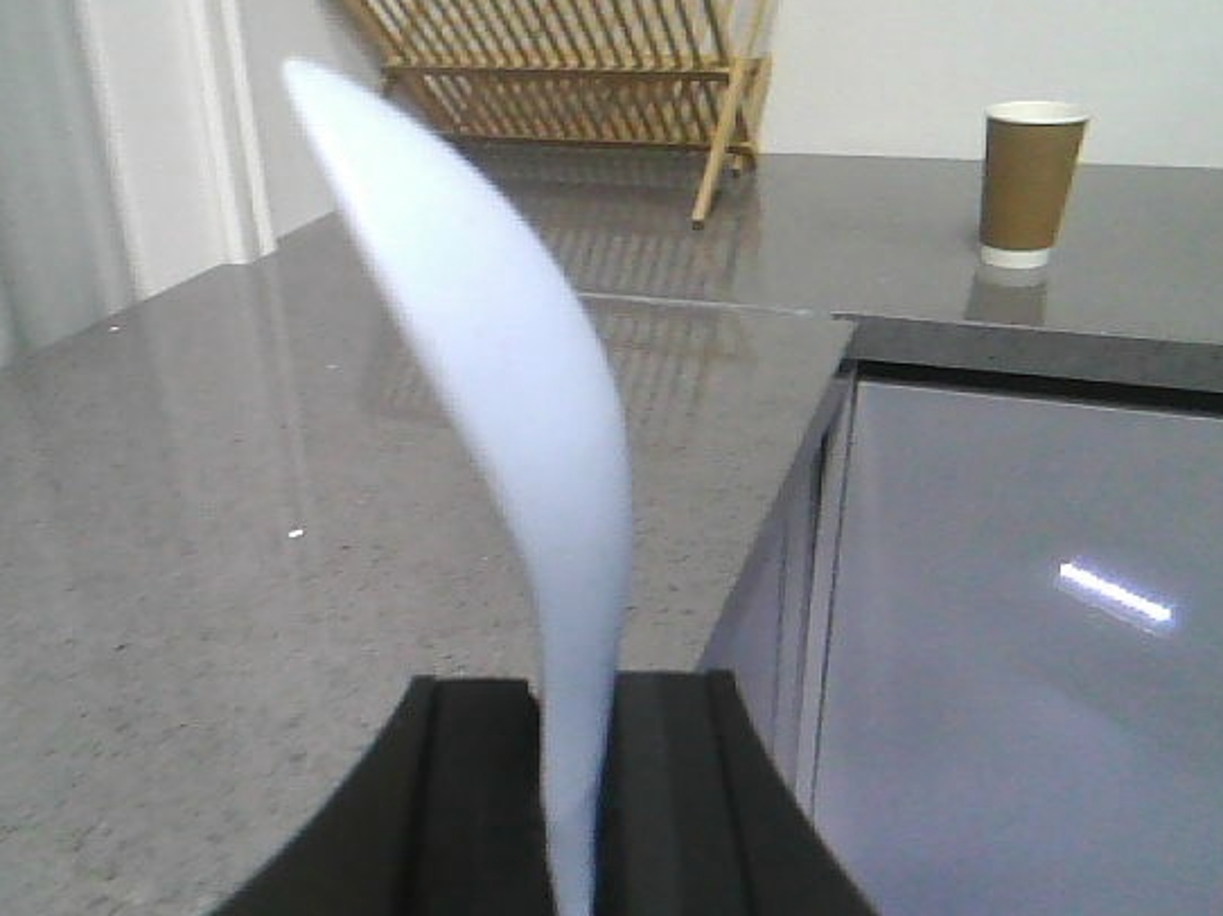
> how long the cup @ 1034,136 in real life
approx. 5.6 in
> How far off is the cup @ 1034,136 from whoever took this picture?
approx. 37.2 in
